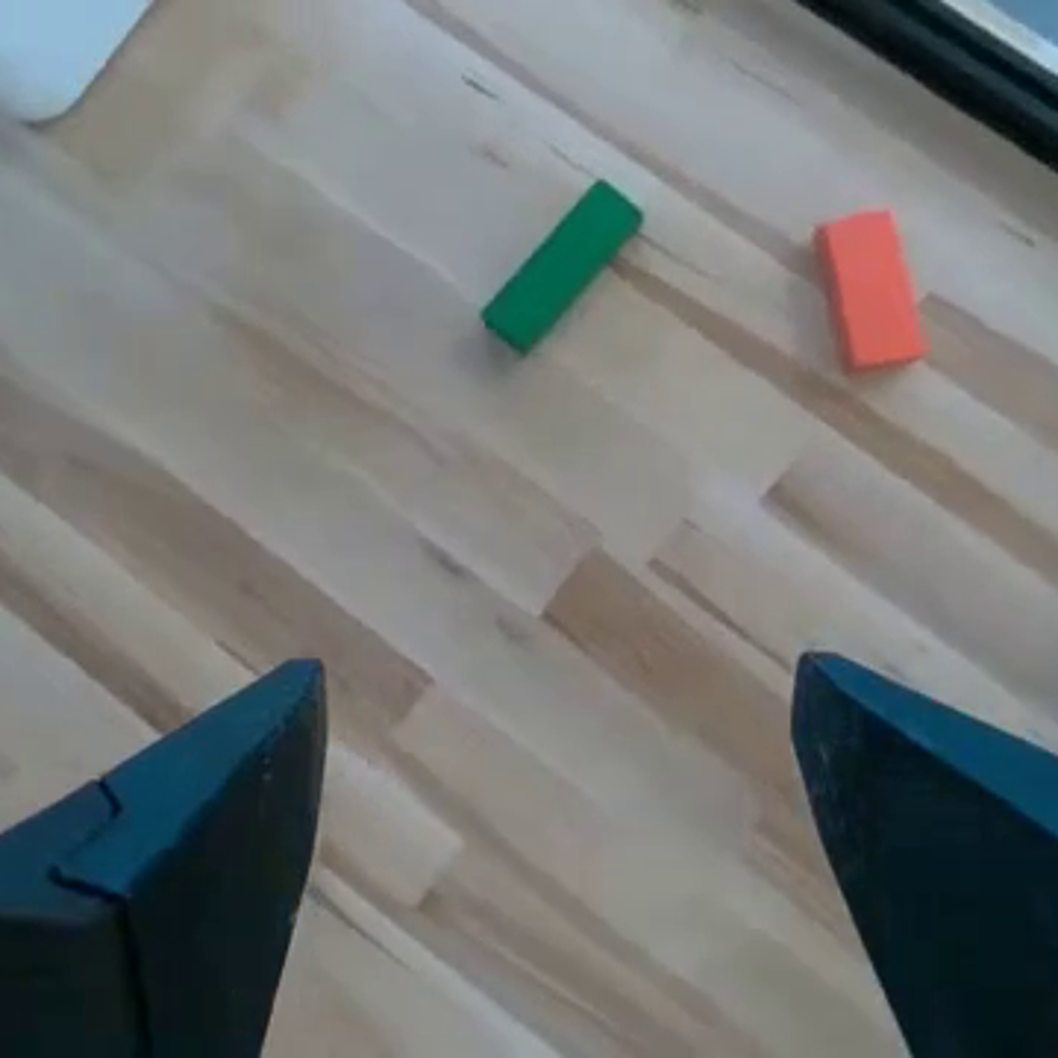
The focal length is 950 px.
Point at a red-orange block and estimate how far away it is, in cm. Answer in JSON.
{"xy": [871, 283], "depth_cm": 37.6}
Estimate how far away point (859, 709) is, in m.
0.090
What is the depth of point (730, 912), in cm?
37.8
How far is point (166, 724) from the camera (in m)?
0.397
